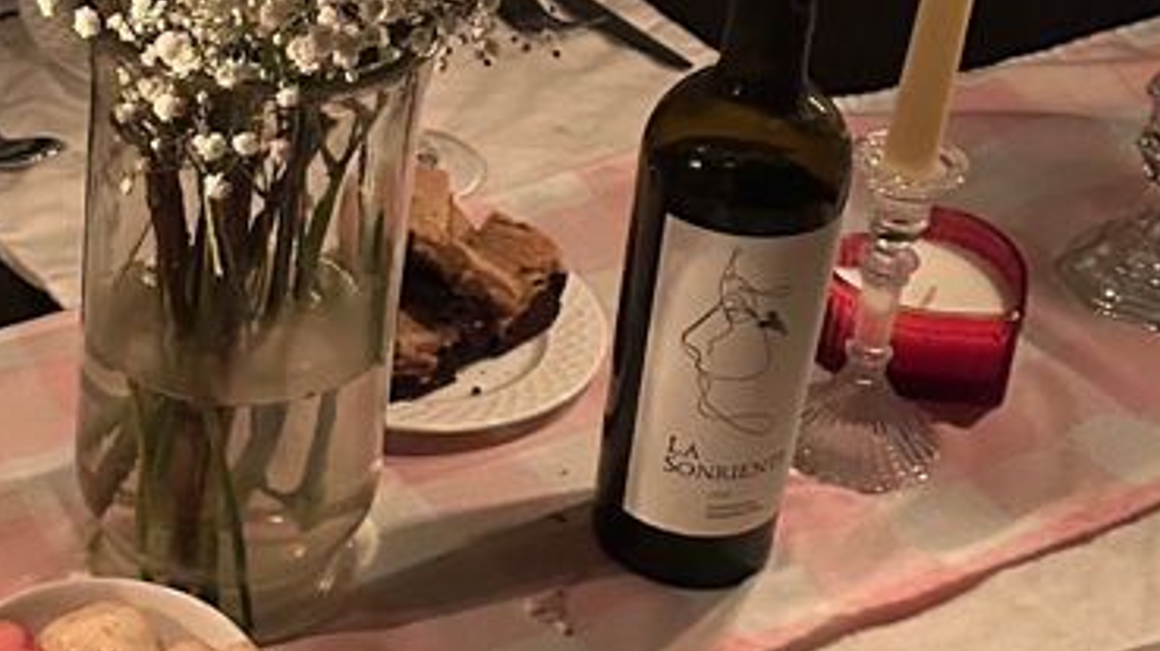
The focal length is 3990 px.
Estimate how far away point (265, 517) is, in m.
1.471
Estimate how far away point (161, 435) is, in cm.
145.3
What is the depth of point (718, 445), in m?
1.458
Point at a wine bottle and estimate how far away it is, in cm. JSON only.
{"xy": [727, 262], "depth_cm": 140.1}
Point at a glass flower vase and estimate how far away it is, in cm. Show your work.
Location: (243, 341)
Edge pixels: (221, 605), (275, 102)
Size in pixels = √((275 - 221)² + (605 - 102)²) = 506 px
Actual size ≈ 18.2 cm
Distance from the camera = focal length × actual size / size in pixels = 3990 × 18.2 / 506 = 143.5 cm
